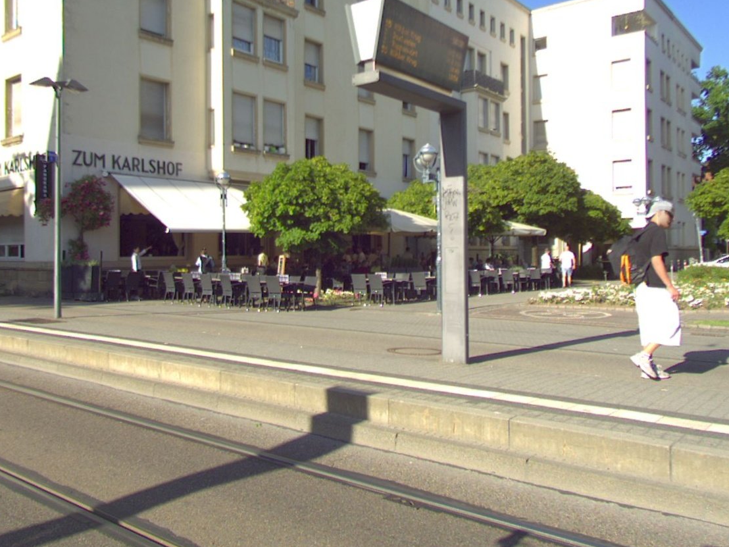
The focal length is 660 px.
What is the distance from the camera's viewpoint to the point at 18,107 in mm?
21144

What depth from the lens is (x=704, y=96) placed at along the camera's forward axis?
72.2m

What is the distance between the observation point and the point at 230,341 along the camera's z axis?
9.14m

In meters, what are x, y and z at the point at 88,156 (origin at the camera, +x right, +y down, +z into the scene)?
(-8.67, -3.53, 19.73)

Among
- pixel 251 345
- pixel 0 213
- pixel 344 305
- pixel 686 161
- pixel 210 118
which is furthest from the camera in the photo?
pixel 686 161

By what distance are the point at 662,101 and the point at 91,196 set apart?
42.2 m

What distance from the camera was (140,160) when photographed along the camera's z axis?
2131 cm

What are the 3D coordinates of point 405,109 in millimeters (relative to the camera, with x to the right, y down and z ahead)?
(2206, -8728, 36020)

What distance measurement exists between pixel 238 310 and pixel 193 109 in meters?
9.62

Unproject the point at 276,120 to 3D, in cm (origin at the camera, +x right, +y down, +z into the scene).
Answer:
(-355, -590, 2568)

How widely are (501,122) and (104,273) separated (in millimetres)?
29984

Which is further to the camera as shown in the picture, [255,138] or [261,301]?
[255,138]

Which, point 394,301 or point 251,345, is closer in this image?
point 251,345

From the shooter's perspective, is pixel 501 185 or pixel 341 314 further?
pixel 501 185

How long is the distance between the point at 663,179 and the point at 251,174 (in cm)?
3526

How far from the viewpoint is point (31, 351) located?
8.62m

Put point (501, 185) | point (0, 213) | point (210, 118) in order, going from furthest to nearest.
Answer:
1. point (501, 185)
2. point (210, 118)
3. point (0, 213)

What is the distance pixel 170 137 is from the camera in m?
22.3

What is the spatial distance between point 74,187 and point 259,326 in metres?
10.2

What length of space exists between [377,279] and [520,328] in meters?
6.02

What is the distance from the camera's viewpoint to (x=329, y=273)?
22.8 meters

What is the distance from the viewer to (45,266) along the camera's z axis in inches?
766

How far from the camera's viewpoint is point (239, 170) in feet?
78.4
